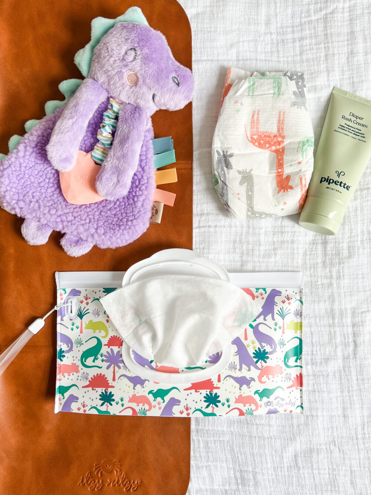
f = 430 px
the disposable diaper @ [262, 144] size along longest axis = 6 inches
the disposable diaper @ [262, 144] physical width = 4 inches
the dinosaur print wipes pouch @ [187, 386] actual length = 10 inches
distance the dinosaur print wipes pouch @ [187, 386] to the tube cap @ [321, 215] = 8 inches
